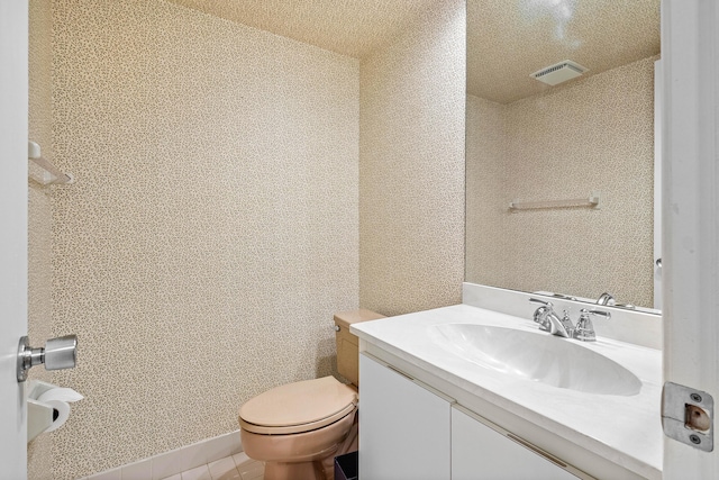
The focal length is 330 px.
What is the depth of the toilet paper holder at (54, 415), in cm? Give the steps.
Edges: (33, 381), (33, 440)
Physical size ≈ 11.9 cm
Apparent size = 440 − 381 = 59 px
Distance from the camera = focal length × physical size / apparent size = 330 × 11.9 / 59 = 66.6 cm
